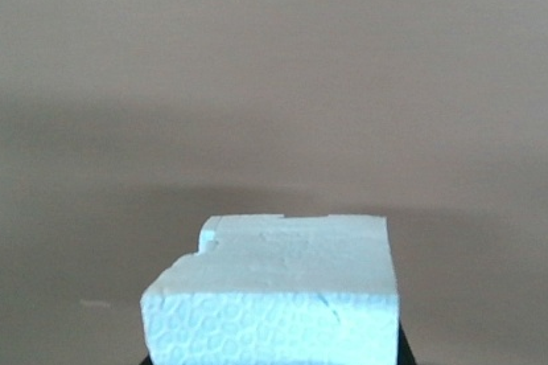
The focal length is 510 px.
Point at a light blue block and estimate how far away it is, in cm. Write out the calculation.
Pixel: (271, 327)
Endpoints: (148, 347), (396, 347)
Apparent size = 396 - 148 = 248 px
Physical size ≈ 6.0 cm
Depth = focal length · physical size / apparent size = 510 · 6.0 / 248 = 12.3 cm
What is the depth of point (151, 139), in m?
0.263
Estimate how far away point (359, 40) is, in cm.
24.5
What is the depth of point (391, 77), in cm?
24.9
